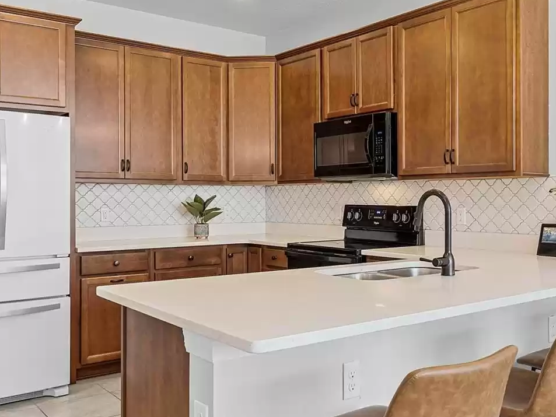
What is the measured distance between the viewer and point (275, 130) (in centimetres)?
492

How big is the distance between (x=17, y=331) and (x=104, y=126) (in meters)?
1.52

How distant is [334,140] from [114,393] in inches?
87.1

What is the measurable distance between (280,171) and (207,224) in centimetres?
75

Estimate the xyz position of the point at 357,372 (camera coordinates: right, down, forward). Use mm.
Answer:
(251, 518, 1892)

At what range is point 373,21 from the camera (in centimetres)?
447

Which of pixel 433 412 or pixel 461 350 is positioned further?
pixel 461 350

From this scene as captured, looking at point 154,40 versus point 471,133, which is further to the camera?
point 154,40

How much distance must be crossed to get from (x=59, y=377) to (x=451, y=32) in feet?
10.2

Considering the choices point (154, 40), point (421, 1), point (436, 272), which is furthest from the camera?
point (154, 40)

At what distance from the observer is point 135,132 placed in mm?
4458

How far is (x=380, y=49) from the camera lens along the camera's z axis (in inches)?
156

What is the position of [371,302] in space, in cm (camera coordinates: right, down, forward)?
(27, 27, 173)

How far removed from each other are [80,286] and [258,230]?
1946 mm

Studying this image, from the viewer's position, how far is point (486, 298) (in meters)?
1.78

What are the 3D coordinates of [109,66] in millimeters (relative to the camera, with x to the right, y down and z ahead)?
(-1196, -1010, 4336)

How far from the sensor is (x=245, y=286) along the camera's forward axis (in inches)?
80.5

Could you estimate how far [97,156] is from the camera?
4.31 metres

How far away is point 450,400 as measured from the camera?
51.5 inches

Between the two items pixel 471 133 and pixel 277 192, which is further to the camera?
pixel 277 192

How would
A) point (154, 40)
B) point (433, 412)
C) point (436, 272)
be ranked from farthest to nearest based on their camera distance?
point (154, 40) > point (436, 272) > point (433, 412)

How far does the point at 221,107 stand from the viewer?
15.9 ft

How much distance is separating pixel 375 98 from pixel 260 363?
8.88ft
